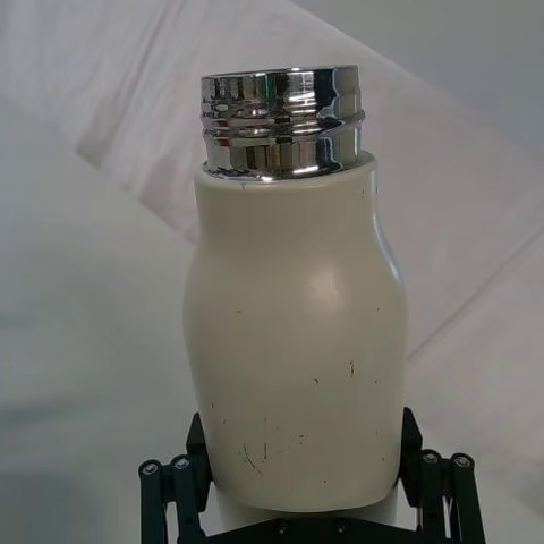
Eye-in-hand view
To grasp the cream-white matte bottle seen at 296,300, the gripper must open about 62 millimetres.
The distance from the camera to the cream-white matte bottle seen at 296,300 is 111 millimetres.
